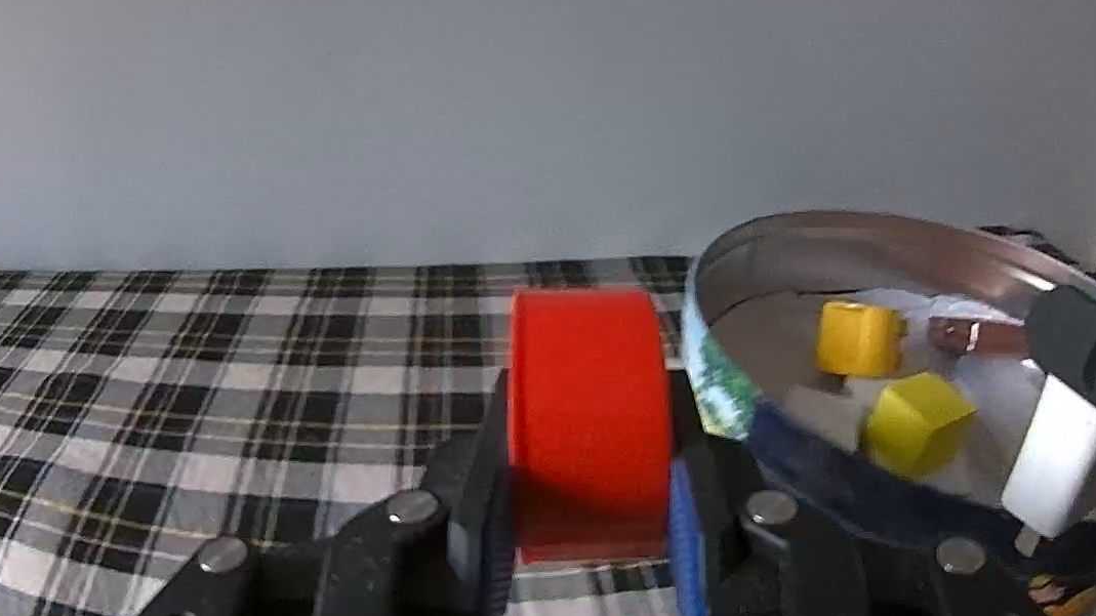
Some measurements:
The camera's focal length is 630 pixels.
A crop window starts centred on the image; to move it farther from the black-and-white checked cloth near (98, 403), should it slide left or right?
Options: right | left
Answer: right
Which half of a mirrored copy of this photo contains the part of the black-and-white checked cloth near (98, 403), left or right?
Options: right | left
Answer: right
